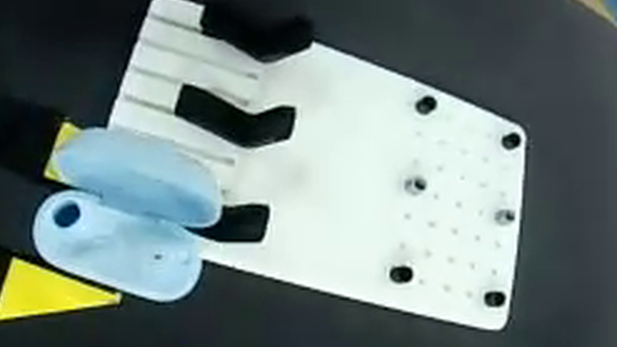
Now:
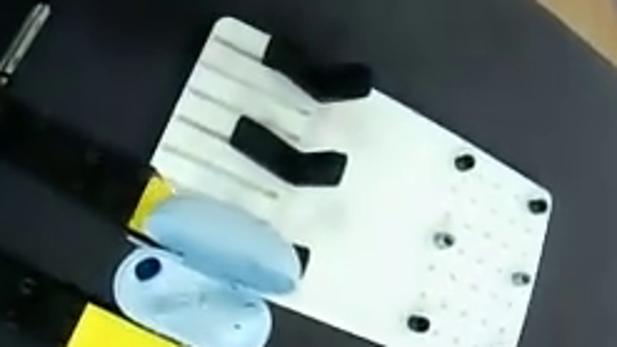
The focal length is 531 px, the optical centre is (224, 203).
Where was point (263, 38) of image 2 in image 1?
[198, 9]
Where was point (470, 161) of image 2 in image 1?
[432, 103]
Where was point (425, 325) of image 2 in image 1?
[409, 275]
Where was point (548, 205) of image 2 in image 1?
[522, 139]
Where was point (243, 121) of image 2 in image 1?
[186, 89]
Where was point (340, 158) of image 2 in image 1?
[289, 111]
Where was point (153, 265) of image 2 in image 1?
[73, 211]
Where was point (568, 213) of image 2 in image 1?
[545, 146]
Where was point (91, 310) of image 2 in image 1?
[16, 265]
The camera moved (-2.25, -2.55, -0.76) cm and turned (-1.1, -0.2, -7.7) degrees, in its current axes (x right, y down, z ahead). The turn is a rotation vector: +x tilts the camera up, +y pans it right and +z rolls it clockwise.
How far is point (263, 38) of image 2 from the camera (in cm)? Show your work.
Same point in image 1: (198, 9)
Lens distortion: too large to triangulate
Depth ≈ 33.7 cm
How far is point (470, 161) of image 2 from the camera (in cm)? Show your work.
Same point in image 1: (432, 103)
Lens distortion: too large to triangulate
Depth ≈ 34.7 cm
